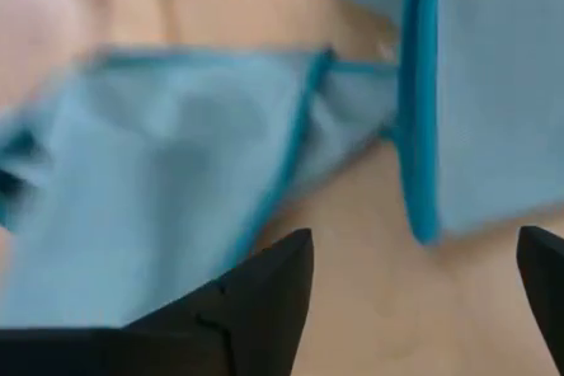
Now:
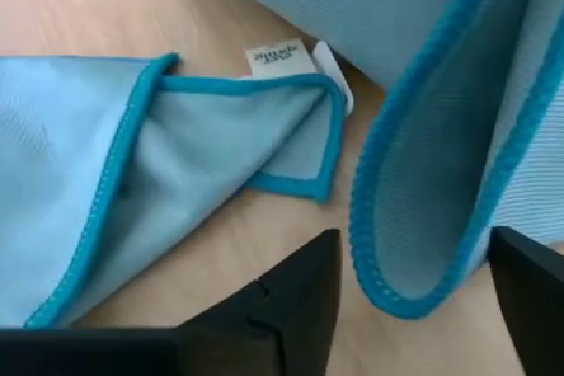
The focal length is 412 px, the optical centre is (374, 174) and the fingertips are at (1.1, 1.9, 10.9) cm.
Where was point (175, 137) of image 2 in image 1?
[332, 103]
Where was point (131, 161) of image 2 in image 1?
[306, 119]
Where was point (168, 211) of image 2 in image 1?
[329, 149]
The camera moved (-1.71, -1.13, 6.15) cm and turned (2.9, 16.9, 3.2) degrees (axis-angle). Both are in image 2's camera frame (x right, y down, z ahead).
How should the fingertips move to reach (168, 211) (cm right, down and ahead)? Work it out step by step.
In image 1: (329, 149)
Lens distortion: small
Without the rotation = (329, 149) rotated by (-2.9, -16.9, -3.2) degrees = (197, 175)
Parallax in y = 175 − 211 = -36 px
Pixels from centre = 175 − 174 = 1 px
Depth = (focal length × move down − pixels from centre × move ahead) / parallax = (412 × (-1.13) − 1 × 6.15) / (-36) = (-465.56 − 6.15) / (-36) = -471.71 / (-36) = 13.1 cm
Right of the camera = (x − centre x) × depth / focal length = (168 − 374) × 13.1 / 412 = -6.5 cm
Down from the camera = (y − centre y) × depth / focal length = (211 − 174) × 13.1 / 412 = 1.2 cm
From the fingertips = (right, down, depth) − fingertips = (-6.5, 1.2, 13.1) − (1.1, 1.9, 10.9) = (-7.6, -0.7, 2.2) cm
Between the fingers? no
